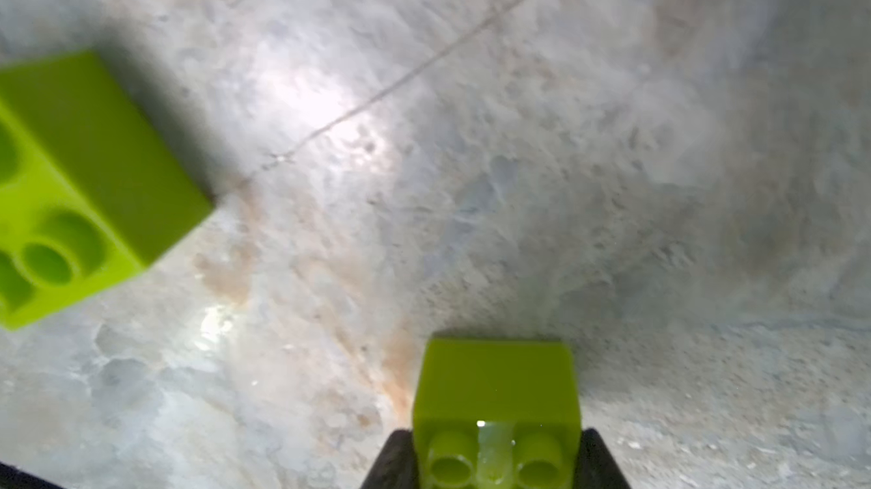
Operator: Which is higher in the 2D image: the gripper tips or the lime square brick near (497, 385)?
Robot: In the 2D image, the lime square brick near (497, 385) appears higher than the gripper tips.
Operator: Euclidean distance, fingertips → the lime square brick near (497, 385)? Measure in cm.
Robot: That's about 1.9 cm.
